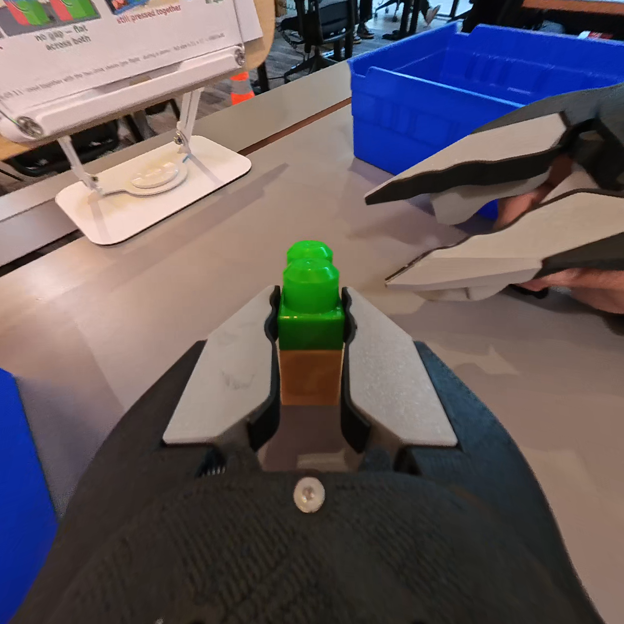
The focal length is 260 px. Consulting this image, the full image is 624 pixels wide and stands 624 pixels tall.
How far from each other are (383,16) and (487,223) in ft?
18.669

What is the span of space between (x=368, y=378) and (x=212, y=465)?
1.86 inches

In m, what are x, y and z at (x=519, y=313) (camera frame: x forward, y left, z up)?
(0.221, -0.175, -0.001)

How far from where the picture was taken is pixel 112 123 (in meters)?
1.362

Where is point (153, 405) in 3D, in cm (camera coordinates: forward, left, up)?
(7.1, 4.3, -2.5)

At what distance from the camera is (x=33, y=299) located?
10.07 inches

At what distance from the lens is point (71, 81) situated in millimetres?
194

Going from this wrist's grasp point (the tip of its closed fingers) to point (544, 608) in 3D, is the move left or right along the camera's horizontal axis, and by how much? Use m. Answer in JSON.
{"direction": "right", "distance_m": 0.034}

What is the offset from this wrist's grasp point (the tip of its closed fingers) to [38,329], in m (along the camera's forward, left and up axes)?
(0.083, 0.246, -0.030)

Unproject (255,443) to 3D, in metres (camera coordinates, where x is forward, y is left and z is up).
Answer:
(0.073, 0.016, -0.036)

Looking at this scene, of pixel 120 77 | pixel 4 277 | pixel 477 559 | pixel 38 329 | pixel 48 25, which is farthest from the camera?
pixel 4 277

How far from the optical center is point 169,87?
0.227 meters

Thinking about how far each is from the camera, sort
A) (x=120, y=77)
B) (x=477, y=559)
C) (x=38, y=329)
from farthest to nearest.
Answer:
1. (x=38, y=329)
2. (x=120, y=77)
3. (x=477, y=559)

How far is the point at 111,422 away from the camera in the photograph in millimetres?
188

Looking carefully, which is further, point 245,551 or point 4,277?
point 4,277

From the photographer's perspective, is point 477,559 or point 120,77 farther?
point 120,77

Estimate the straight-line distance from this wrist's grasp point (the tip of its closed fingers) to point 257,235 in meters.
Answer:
0.167

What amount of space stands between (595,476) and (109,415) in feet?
1.049

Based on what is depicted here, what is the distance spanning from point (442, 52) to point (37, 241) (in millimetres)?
584

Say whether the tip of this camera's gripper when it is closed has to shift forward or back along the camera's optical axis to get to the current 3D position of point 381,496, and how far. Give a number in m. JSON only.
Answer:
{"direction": "back", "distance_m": 0.103}

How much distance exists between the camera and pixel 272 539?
44 mm

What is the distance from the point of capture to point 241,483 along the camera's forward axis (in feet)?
0.168

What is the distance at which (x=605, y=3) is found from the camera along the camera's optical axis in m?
0.933

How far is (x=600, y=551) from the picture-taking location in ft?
0.455

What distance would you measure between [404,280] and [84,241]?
1.172ft

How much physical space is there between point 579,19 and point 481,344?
5.718ft

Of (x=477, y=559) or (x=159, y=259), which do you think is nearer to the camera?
(x=477, y=559)
